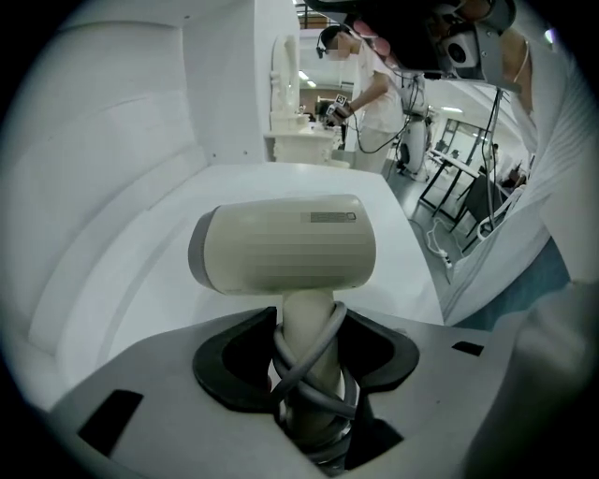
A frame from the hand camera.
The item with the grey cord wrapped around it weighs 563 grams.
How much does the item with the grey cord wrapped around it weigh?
It weighs 563 grams.
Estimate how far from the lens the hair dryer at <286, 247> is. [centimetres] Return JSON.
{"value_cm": 6.9}
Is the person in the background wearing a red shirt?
No, the person's shirt is white.
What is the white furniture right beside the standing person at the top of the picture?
a dressing table
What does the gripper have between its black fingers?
a hair dryer's handle and cord
